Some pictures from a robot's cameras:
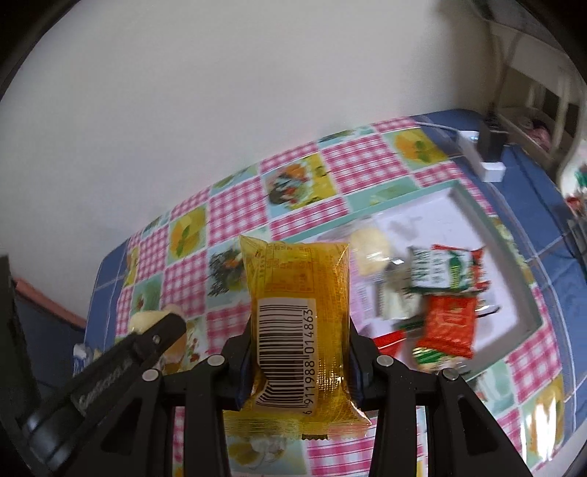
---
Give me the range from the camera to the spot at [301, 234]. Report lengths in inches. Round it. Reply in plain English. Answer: In this image, the depth of the spot at [301, 234] is roughly 11 inches.
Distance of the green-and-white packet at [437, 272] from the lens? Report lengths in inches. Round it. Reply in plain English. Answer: The distance between the camera and the green-and-white packet at [437, 272] comes out to 7 inches.
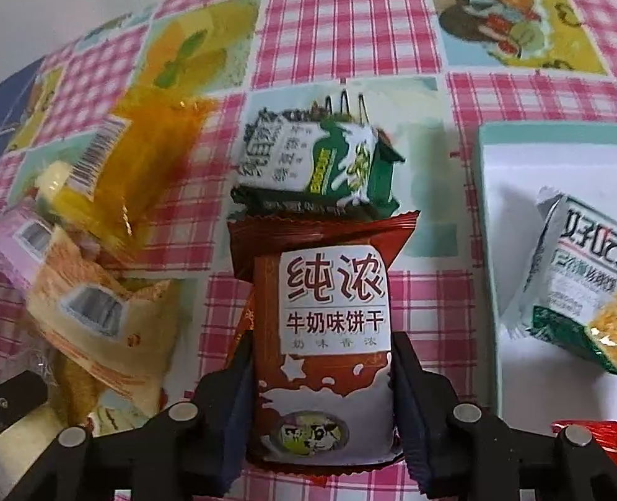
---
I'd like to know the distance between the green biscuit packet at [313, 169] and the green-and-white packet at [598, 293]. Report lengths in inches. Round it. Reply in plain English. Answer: The straight-line distance between the green biscuit packet at [313, 169] and the green-and-white packet at [598, 293] is 5 inches.
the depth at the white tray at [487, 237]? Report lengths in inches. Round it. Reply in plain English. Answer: The white tray at [487, 237] has a depth from the camera of 5 inches.
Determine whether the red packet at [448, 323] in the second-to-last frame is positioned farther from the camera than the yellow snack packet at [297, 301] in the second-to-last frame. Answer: Yep
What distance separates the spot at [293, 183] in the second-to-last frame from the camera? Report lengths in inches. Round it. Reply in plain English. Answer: The depth of the spot at [293, 183] in the second-to-last frame is 15 inches.
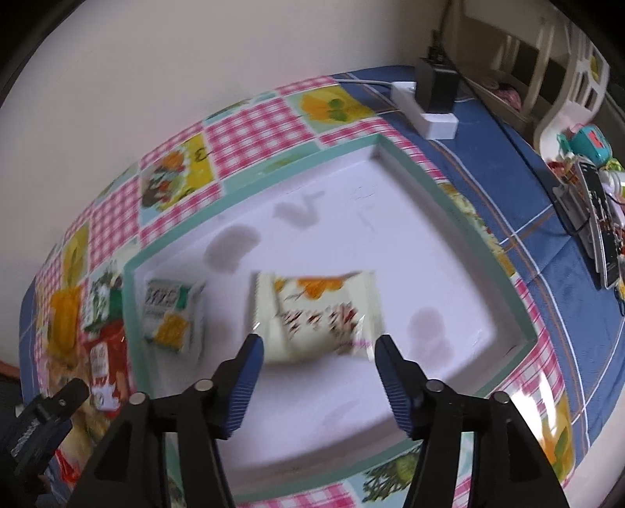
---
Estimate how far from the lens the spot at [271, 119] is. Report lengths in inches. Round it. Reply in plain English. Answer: The estimated depth of the spot at [271, 119] from the camera is 11 inches.
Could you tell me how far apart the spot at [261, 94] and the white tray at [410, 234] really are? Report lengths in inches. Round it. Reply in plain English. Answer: The spot at [261, 94] and the white tray at [410, 234] sit about 12 inches from each other.
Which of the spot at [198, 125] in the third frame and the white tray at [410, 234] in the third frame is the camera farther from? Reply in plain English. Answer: Of the spot at [198, 125] in the third frame and the white tray at [410, 234] in the third frame, the camera is farther from the spot at [198, 125] in the third frame.
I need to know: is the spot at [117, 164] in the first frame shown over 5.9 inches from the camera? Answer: Yep
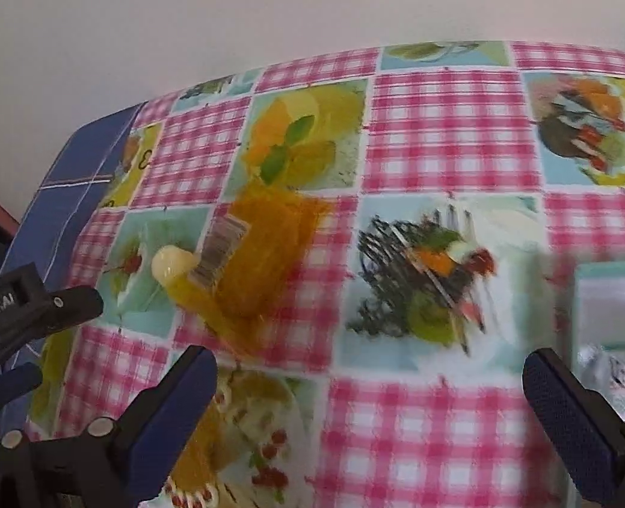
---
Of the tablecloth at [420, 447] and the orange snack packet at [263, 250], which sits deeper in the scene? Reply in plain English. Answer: Of the tablecloth at [420, 447] and the orange snack packet at [263, 250], the more remote from the camera is the orange snack packet.
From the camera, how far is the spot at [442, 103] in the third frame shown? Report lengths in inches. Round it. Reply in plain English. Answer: The spot at [442, 103] in the third frame shown has a depth from the camera of 8 inches.
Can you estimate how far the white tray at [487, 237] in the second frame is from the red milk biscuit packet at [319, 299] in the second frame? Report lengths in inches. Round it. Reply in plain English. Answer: Taking depth into account, the red milk biscuit packet at [319, 299] in the second frame and the white tray at [487, 237] in the second frame are 3 inches apart.
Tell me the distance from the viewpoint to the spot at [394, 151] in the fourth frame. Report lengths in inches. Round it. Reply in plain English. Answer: The estimated depth of the spot at [394, 151] in the fourth frame from the camera is 10 inches.
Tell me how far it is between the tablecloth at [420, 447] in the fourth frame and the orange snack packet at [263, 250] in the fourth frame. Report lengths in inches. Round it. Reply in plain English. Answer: The 3D distance between the tablecloth at [420, 447] in the fourth frame and the orange snack packet at [263, 250] in the fourth frame comes to 5 inches.
